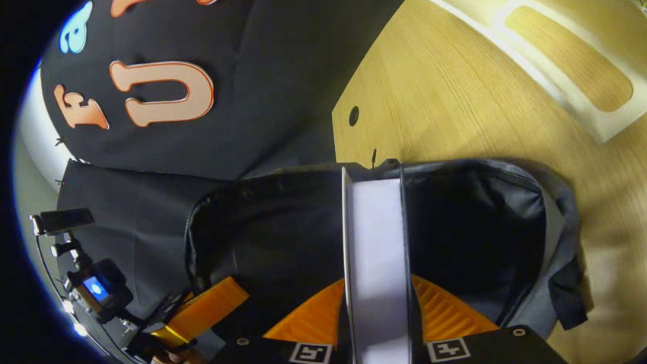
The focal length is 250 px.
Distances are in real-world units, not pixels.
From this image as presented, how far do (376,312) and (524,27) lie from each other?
34.6 cm

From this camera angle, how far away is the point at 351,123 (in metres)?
0.629

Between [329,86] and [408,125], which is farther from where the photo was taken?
[329,86]

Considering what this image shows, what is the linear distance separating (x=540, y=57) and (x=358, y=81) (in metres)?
0.496

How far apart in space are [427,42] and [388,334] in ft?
1.523

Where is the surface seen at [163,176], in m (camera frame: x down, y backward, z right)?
(-0.023, -0.879, -0.687)

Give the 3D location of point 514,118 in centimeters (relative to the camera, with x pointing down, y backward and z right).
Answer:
(-8.1, -20.2, 20.7)

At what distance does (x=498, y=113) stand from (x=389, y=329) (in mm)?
277

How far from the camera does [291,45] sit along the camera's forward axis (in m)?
0.498

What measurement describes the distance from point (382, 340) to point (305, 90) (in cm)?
68.7

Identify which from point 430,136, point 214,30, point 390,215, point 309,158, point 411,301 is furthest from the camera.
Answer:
point 309,158

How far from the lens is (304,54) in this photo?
1.742ft

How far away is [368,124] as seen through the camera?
0.542 m

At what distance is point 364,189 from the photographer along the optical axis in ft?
0.434

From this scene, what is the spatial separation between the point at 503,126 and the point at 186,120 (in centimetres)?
79.4

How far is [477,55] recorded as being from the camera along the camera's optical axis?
0.242 m

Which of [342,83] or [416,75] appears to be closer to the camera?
[416,75]

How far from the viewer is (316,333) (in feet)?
0.277

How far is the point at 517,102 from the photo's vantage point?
19.6cm

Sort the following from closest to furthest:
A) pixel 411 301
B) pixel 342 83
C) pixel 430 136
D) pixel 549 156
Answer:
pixel 411 301
pixel 549 156
pixel 430 136
pixel 342 83

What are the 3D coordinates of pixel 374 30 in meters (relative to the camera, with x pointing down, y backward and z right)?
(-0.417, -0.482, 0.105)

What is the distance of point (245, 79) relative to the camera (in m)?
0.574

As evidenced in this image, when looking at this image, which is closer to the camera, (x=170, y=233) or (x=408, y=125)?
(x=408, y=125)
